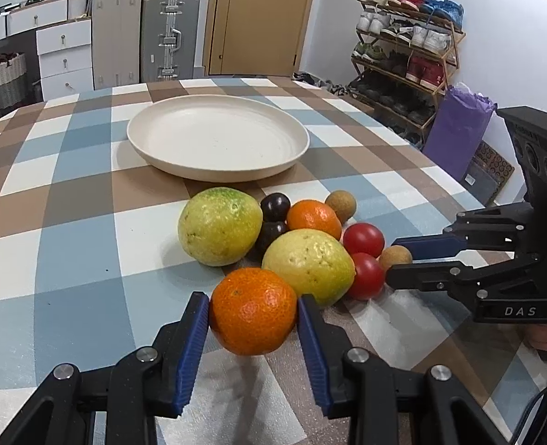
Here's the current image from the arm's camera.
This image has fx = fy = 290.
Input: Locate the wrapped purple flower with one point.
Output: I can't spot any wrapped purple flower.
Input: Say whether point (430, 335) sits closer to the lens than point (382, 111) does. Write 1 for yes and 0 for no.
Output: 1
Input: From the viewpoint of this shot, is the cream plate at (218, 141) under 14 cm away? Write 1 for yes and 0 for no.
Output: 0
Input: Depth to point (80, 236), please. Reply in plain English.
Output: 20.3 cm, roughly.
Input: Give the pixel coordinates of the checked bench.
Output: (30, 213)
